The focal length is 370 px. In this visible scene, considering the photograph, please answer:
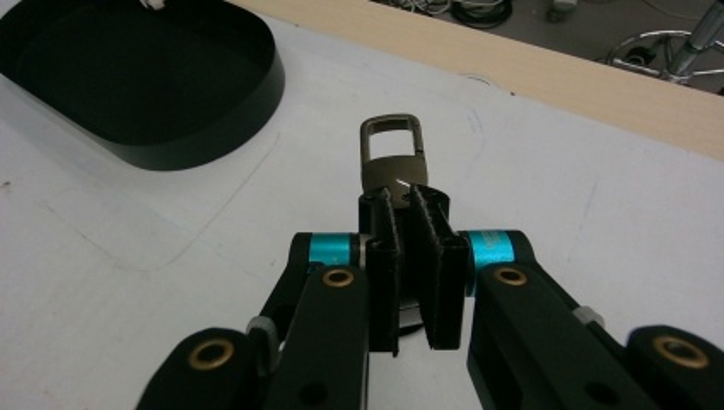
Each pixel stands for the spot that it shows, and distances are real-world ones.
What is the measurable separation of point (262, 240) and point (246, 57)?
173 mm

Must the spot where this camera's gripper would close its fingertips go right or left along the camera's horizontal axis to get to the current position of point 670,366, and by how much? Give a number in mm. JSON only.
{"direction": "right", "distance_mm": 34}

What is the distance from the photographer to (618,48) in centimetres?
97.8

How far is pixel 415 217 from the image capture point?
10.2 centimetres

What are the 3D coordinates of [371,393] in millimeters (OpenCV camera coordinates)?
(5, 92, 179)

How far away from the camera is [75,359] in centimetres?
20.2

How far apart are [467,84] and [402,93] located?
49 millimetres

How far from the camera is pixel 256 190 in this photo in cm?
24.7

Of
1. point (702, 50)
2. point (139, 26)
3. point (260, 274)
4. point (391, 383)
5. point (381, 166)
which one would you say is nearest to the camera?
point (381, 166)

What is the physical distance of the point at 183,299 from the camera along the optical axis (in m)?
0.21

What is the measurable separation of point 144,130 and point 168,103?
30 mm

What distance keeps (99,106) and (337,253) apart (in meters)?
0.32

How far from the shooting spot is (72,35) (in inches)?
14.23

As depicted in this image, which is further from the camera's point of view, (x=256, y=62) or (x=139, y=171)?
(x=256, y=62)

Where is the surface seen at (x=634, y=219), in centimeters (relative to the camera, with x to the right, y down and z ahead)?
(15.6, 0.9, 21.0)

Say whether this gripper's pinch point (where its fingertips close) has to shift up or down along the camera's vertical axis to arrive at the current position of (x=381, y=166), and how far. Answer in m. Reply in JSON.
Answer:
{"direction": "up", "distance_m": 0.021}

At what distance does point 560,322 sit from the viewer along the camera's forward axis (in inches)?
2.30

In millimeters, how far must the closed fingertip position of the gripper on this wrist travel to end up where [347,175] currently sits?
137

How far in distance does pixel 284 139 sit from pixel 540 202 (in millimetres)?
176

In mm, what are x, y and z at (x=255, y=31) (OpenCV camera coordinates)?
(-90, -147, 314)

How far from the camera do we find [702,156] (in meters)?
0.23

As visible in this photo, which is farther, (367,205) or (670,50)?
(670,50)

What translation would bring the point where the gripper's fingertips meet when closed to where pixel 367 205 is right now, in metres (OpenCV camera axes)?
(-0.007, -0.006, 0.003)

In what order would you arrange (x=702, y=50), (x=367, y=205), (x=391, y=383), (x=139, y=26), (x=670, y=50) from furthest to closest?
1. (x=670, y=50)
2. (x=702, y=50)
3. (x=139, y=26)
4. (x=391, y=383)
5. (x=367, y=205)

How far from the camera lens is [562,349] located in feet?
0.17

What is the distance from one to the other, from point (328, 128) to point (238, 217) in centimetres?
8.9

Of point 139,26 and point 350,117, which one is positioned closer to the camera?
point 350,117
